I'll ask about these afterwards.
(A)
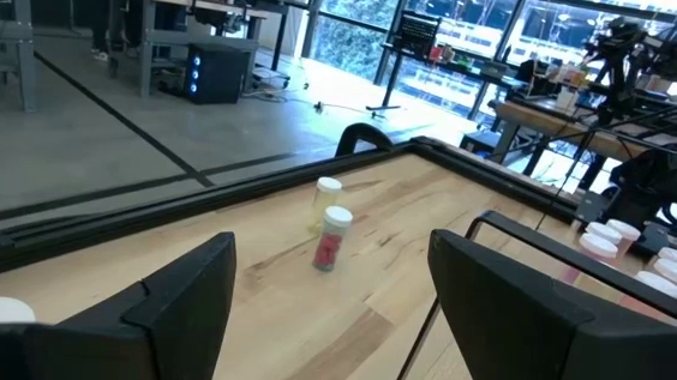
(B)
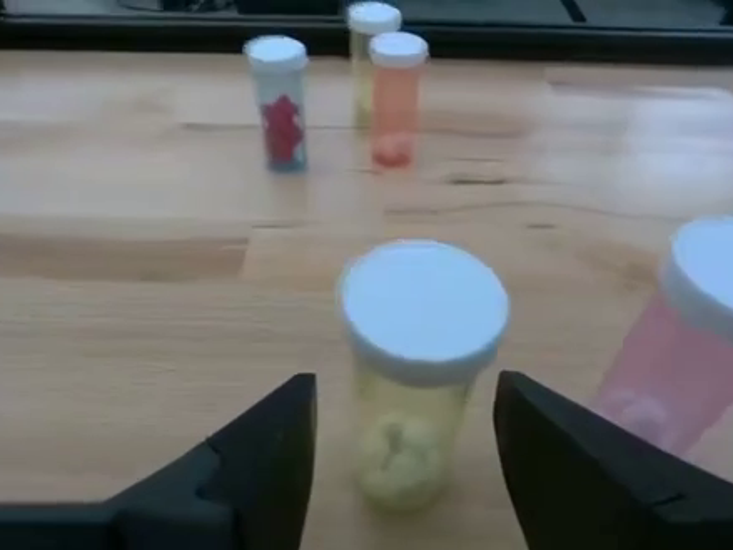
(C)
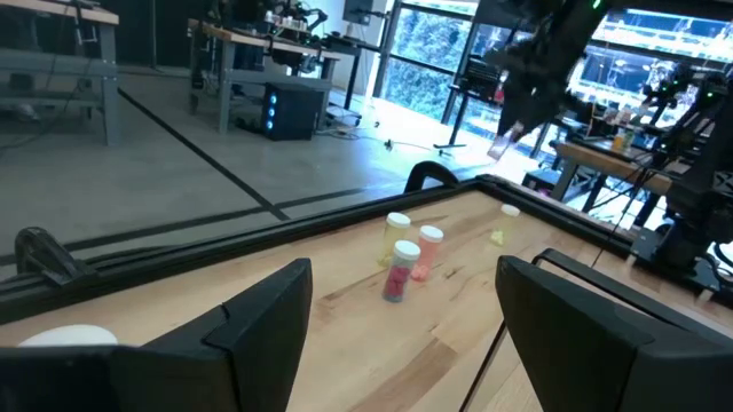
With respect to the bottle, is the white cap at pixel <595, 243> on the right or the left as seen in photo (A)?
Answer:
right
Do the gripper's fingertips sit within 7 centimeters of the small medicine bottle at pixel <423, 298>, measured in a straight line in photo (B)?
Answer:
yes
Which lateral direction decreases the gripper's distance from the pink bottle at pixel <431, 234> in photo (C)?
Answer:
right
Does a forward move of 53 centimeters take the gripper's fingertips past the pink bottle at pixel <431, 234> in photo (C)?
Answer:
yes
